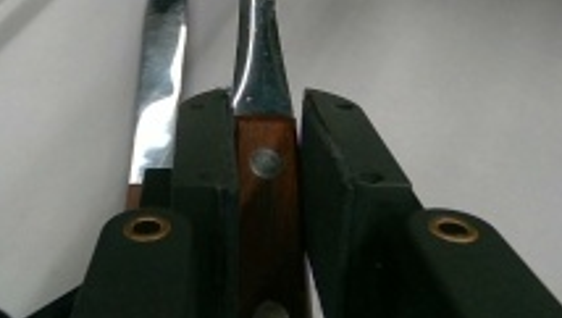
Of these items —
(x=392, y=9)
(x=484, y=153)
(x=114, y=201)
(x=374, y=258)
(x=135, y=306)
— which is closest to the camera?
(x=135, y=306)

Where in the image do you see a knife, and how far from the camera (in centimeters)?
(161,67), 19.1 centimeters

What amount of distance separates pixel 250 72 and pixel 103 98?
101mm

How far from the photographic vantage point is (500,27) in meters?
0.224

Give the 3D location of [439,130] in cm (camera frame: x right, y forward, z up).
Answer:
(5.2, 19.7, 1.0)

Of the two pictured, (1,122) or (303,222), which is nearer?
(303,222)

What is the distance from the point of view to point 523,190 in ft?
0.623

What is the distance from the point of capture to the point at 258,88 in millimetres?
99

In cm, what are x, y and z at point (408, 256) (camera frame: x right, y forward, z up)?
(1.5, 7.1, -1.1)

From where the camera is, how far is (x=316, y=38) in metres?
0.210

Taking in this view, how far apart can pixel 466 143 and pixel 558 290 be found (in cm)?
5.0

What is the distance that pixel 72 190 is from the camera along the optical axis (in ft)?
0.551

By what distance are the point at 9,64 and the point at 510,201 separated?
0.559ft

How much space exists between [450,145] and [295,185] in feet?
0.375

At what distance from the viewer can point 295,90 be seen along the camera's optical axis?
19.7cm

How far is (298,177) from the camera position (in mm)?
94

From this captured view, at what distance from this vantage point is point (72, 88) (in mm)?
185

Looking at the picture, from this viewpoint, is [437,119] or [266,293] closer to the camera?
[266,293]
